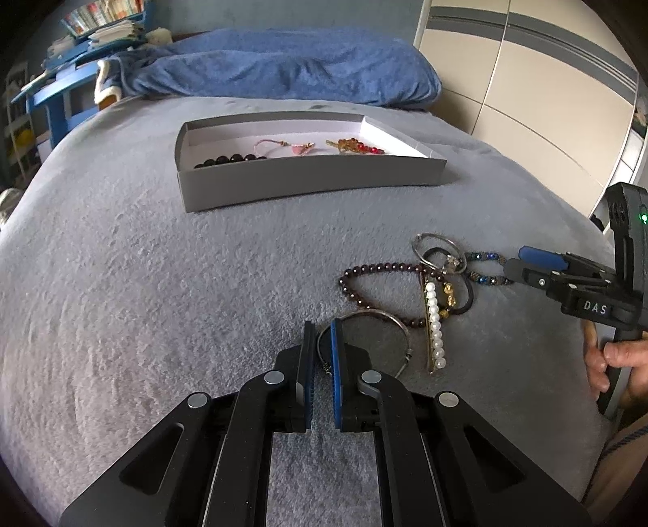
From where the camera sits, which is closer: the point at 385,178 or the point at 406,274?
the point at 406,274

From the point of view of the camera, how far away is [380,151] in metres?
0.320

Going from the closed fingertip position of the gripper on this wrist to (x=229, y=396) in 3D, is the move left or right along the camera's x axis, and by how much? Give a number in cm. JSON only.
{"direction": "left", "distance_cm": 3.2}

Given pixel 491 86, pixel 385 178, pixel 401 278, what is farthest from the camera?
pixel 491 86

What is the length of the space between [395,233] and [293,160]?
0.322ft

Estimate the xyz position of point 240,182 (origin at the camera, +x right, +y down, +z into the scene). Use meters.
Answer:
(-0.063, -0.064, 0.173)

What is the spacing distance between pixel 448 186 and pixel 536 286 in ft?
0.650

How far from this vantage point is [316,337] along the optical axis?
121 mm

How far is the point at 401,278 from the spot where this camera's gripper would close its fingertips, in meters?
0.065

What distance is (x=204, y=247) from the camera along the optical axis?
0.497ft

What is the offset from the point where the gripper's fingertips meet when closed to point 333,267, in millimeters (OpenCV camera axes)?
(6, -35, 26)

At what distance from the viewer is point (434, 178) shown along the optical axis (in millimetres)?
271

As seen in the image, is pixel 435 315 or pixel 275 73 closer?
pixel 435 315

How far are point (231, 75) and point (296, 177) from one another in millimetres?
801

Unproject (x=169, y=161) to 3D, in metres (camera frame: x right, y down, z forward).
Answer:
(-0.185, -0.128, 0.238)

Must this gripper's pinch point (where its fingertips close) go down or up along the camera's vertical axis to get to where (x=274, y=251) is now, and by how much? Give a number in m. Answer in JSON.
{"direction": "up", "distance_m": 0.045}

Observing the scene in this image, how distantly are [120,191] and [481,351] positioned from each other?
0.339 metres

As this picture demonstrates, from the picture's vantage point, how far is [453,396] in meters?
0.063

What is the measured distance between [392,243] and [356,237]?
2.8 centimetres

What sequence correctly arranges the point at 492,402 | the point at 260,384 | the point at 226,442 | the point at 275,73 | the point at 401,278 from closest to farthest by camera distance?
1. the point at 226,442
2. the point at 260,384
3. the point at 492,402
4. the point at 401,278
5. the point at 275,73

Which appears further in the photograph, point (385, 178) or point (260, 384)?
point (385, 178)

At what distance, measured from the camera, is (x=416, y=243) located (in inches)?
7.37

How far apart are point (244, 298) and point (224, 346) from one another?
1.17 inches

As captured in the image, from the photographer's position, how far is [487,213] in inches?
10.44

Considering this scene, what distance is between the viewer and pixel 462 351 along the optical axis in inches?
4.85

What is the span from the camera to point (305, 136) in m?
0.333

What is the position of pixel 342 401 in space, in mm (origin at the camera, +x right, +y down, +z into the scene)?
(6, 42, 71)
